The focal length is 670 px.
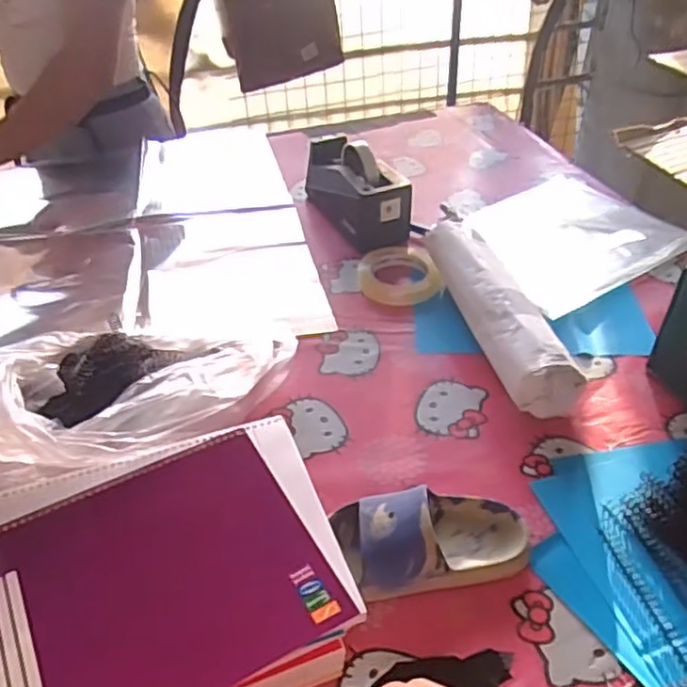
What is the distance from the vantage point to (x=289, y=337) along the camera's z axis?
0.731 meters

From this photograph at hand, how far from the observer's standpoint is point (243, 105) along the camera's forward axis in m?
1.866

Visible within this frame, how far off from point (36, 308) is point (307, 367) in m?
0.336

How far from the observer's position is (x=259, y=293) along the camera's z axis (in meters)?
0.854

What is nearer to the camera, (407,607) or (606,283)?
(407,607)

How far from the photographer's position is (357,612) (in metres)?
0.455

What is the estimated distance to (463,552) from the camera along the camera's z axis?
543 millimetres

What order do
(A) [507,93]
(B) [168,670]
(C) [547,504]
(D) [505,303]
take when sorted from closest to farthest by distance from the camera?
(B) [168,670]
(C) [547,504]
(D) [505,303]
(A) [507,93]

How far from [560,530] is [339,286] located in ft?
1.389

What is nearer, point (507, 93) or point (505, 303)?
point (505, 303)

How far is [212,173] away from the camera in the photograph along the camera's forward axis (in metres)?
1.109

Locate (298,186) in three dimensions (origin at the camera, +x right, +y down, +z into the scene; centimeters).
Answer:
(-7.3, -25.5, 108.7)

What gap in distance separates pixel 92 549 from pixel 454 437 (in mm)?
347

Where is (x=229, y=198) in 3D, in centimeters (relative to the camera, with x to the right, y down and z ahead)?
(-18.2, -23.1, 106.1)

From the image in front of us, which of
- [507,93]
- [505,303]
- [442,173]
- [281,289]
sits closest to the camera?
[505,303]

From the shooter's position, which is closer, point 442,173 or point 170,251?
point 170,251

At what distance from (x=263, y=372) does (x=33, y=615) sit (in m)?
0.287

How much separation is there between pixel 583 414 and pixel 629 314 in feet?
0.651

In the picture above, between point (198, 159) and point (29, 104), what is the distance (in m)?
0.272

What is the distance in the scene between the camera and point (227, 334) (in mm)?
739

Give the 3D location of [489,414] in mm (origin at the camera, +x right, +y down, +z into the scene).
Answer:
(151, 73, 688)

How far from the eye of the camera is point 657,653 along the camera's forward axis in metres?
0.497

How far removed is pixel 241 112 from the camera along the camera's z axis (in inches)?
73.04
